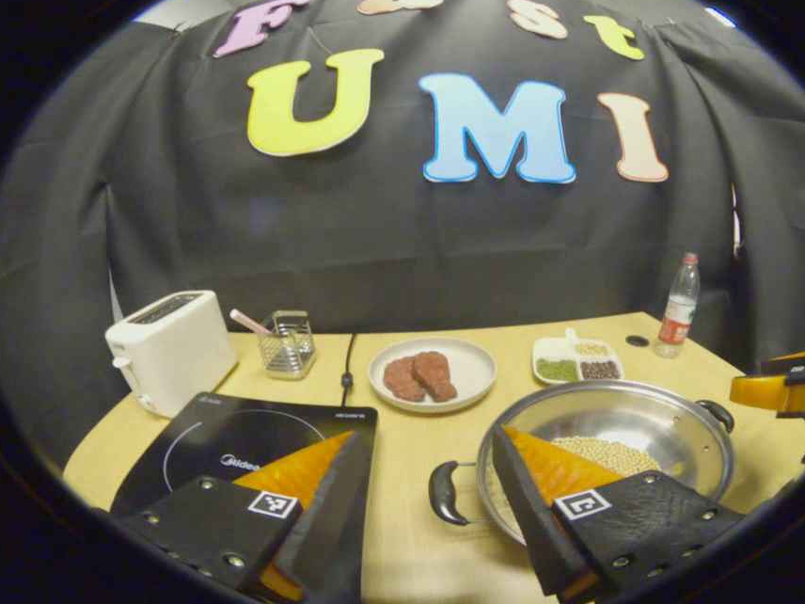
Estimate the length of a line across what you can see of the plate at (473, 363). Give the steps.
Physical size ≈ 21.7 cm
Opposite edges: (369, 375), (496, 375)
Size in pixels = 496 - 369 = 127 px
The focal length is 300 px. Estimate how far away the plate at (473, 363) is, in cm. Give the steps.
Depth = focal length * physical size / size in pixels = 300 * 21.7 / 127 = 51.3 cm
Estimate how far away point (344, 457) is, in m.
0.12
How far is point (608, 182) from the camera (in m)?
0.64
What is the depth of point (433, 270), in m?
0.68
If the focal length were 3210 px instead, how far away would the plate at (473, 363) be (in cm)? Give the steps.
Depth = focal length * physical size / size in pixels = 3210 * 21.7 / 127 = 548.5 cm
